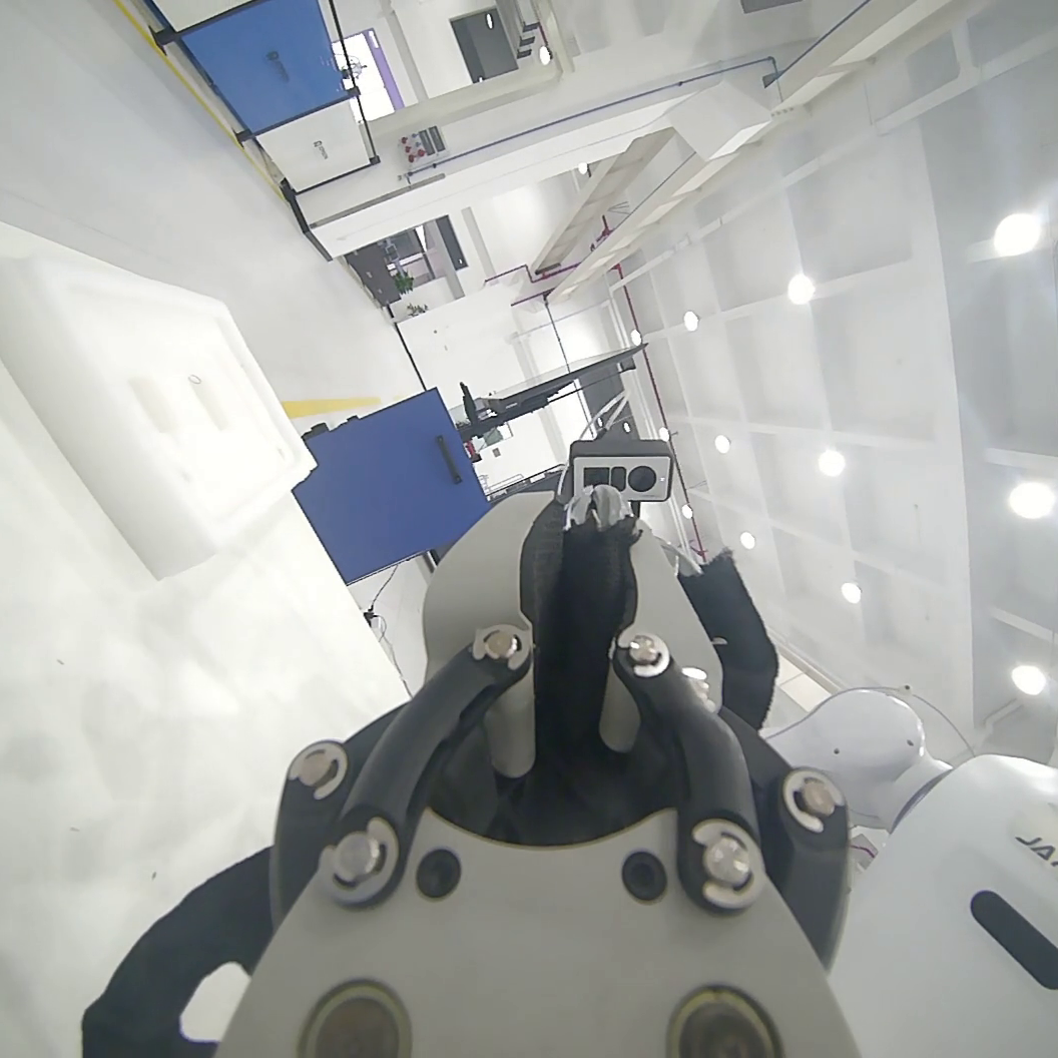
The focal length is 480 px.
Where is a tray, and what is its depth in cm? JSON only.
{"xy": [83, 341], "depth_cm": 26.0}
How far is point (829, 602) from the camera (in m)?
4.938
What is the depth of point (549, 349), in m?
6.734
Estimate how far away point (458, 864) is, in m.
0.061
